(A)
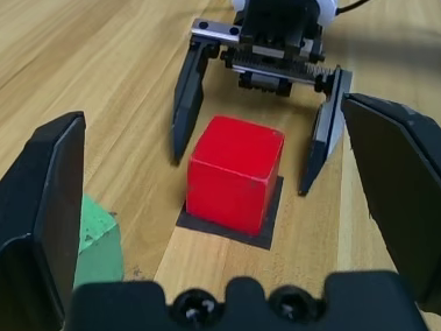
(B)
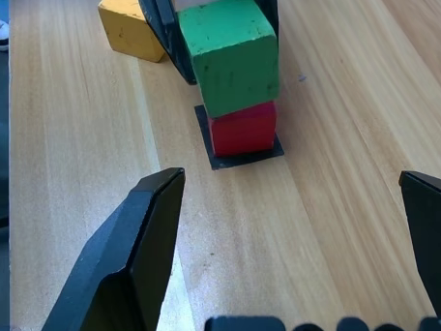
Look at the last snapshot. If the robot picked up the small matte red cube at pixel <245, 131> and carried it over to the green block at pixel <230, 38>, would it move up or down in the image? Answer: up
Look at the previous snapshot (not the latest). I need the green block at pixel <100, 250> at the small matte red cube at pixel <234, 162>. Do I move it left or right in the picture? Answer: right
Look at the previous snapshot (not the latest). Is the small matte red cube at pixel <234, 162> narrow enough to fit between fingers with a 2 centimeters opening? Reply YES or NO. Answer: NO
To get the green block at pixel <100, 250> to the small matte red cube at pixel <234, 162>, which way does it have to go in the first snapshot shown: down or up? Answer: up
